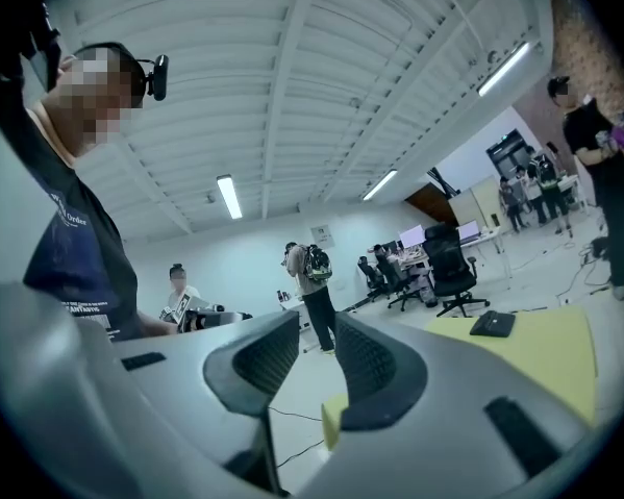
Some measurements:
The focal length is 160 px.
Query: How much distance separates the camera from the point at (258, 271)?
A) 331cm
B) 167cm
Result: A)
Query: Give me the depth of the point at (288, 233).
A) 169cm
B) 370cm
Result: B)
Query: Roughly how far is the point at (288, 233) from the point at (251, 310) in the actual scene?
A) 190cm
B) 313cm
Result: A)
Query: The point at (251, 310) or the point at (313, 195): which one is farther away from the camera?
A) the point at (313, 195)
B) the point at (251, 310)
Result: A)
